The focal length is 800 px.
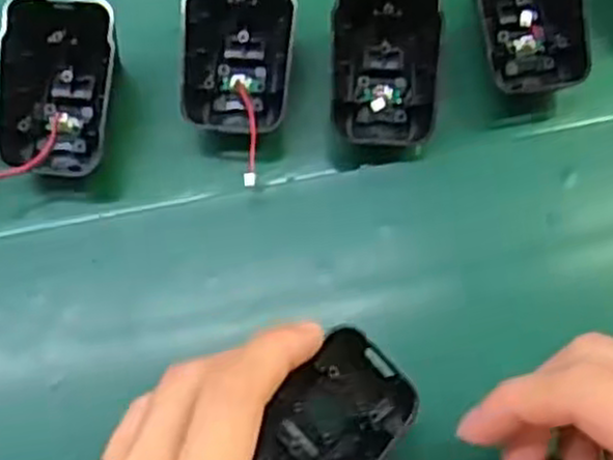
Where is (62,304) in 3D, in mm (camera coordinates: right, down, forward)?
(-95, 29, 317)

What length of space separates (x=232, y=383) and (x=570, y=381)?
95 millimetres

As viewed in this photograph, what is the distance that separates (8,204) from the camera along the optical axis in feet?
1.133

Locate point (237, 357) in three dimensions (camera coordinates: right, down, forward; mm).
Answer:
(-20, 38, 236)

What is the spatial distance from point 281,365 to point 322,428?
0.174 ft

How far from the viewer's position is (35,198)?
34.8 cm

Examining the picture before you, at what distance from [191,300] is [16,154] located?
92mm

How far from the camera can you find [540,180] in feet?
1.077

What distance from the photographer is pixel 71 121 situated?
33.4 cm

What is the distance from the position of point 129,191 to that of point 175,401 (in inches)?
5.61

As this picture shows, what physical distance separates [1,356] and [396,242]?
0.159 m

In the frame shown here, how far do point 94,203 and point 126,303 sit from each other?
0.054m

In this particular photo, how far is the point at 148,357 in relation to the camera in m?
0.310

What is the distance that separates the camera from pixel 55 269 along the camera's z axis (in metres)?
0.322

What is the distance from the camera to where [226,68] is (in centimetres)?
34.7

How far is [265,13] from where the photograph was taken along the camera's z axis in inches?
13.32

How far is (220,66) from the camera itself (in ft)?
1.136

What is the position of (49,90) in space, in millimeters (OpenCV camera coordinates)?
(-105, -57, 339)
